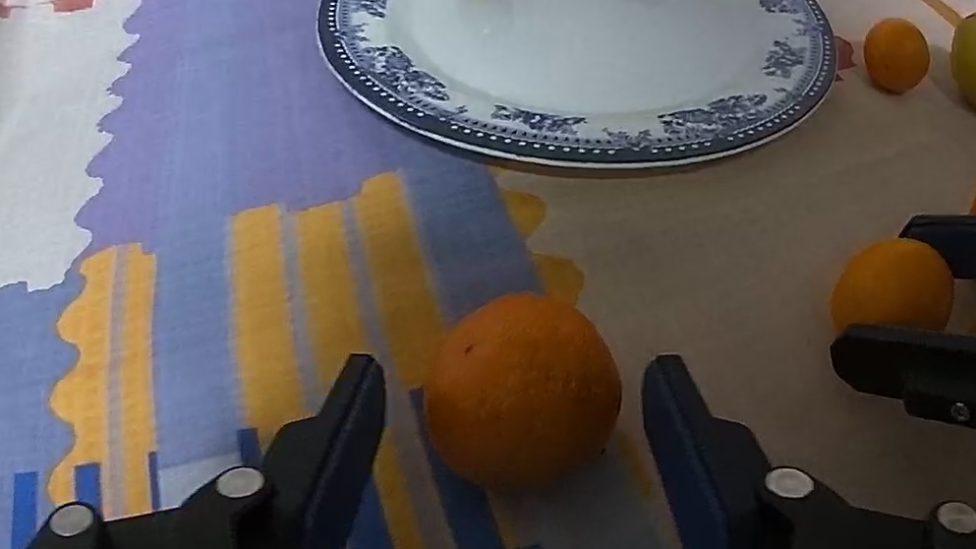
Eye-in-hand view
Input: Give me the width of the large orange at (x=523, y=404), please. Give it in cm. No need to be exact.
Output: 4 cm
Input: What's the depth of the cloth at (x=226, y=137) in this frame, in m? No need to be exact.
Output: 0.20 m
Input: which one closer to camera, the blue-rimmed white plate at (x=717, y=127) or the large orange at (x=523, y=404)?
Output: the large orange
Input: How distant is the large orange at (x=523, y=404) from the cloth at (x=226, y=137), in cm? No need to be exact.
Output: 16 cm
